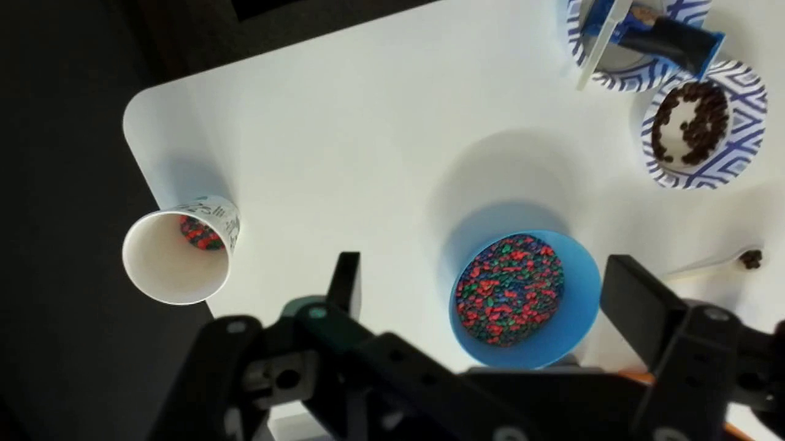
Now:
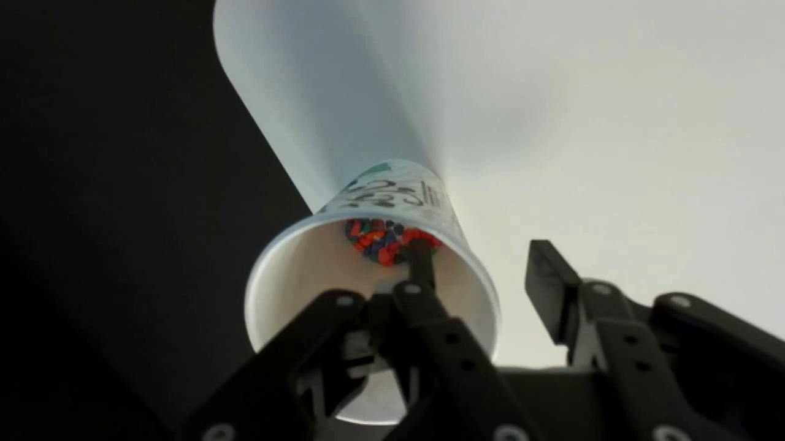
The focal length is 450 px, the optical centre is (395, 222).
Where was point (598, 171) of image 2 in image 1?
[315, 215]
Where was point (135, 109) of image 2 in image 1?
[41, 138]
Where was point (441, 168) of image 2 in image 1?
[238, 204]
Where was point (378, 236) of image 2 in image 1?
[198, 233]
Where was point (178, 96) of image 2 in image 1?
[79, 134]
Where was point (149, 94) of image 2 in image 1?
[56, 129]
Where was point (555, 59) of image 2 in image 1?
[294, 162]
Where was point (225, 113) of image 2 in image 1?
[114, 151]
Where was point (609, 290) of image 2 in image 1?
on the gripper
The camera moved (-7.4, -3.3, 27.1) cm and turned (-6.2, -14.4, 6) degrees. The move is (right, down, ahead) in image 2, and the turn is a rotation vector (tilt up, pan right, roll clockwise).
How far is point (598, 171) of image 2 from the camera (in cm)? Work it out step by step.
Match in image 1: (315, 215)
Lens distortion: small
Corrected for the turn = (315, 215) rotated by (6.2, 14.4, -6) degrees = (426, 169)
Disparity in x = 426 - 598 = -172 px
Pixels from centre = 426 - 395 = 31 px
Depth = (focal length * move right - pixels from centre * move ahead) / disparity = (450 * (-7.4) - 31 * 27.1) / (-172) = (-3330 - 840.1) / (-172) = -4170.1 / (-172) = 24.2 cm
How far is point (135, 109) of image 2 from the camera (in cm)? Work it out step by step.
Match in image 1: (41, 138)
Lens distortion: small
Corrected for the turn = (41, 138) rotated by (6.2, 14.4, -6) degrees = (184, 130)
Disparity in x = 184 - 135 = 49 px
Pixels from centre = 184 - 395 = -211 px
Depth = (focal length * move right - pixels from centre * move ahead) / disparity = (450 * (-7.4) - (-211) * 27.1) / 49 = (-3330 - (-5718.1)) / 49 = 2388.1 / 49 = 48.7 cm
